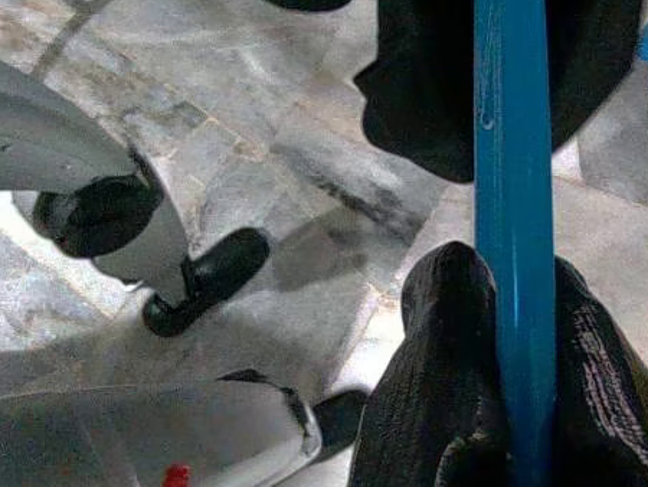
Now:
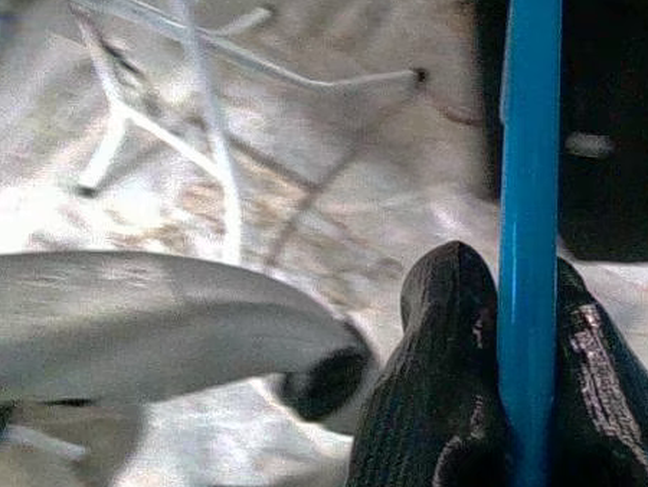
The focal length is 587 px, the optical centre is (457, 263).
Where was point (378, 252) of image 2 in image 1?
[171, 94]
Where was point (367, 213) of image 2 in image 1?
[158, 48]
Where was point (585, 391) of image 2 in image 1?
on the gripper
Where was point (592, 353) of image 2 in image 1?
on the gripper
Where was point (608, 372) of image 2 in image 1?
on the gripper
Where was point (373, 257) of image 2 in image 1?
[166, 99]
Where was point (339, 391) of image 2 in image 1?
[116, 228]
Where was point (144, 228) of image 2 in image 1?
out of view
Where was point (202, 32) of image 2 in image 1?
out of view
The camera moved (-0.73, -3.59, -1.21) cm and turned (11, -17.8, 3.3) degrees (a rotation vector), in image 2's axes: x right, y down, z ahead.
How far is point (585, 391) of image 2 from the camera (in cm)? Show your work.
Match in image 1: it moves with the camera, so can't triangulate
Estimated depth ≈ 6.4 cm
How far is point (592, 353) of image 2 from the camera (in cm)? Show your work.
Match in image 1: it moves with the camera, so can't triangulate
Estimated depth ≈ 6.9 cm
